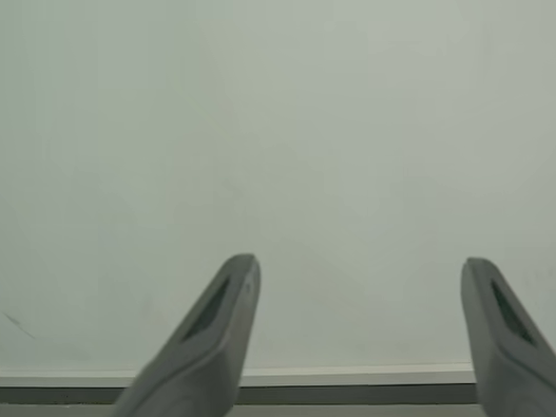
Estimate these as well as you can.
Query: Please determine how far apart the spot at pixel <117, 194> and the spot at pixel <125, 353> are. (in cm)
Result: 29.4 cm
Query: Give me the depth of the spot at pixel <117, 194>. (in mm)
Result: 747 mm
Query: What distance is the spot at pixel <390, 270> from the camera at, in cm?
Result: 65.9 cm
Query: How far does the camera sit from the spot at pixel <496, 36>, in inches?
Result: 19.9 in
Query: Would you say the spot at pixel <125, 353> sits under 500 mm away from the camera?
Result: no
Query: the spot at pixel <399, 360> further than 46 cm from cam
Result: yes
